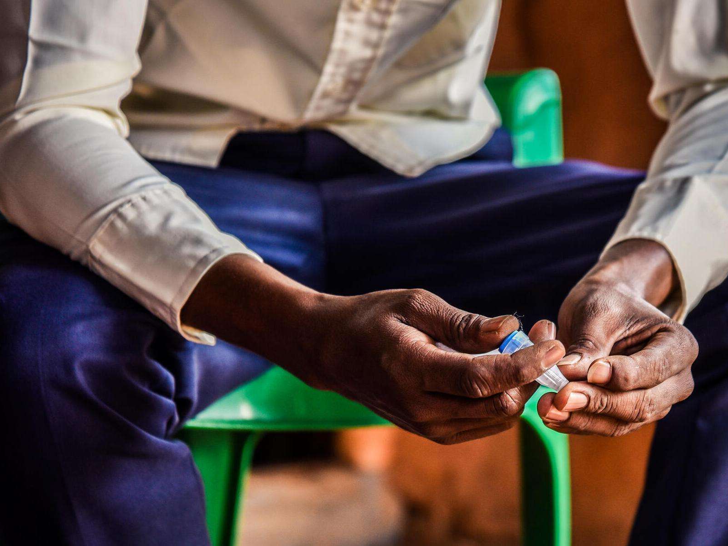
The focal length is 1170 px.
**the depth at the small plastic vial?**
It's 65.4 cm away.

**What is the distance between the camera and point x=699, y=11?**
97.6 cm, roughly.

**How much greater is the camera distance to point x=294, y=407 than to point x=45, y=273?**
Approximately 14.7 cm.

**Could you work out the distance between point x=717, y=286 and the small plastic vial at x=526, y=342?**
Around 26.0 cm.

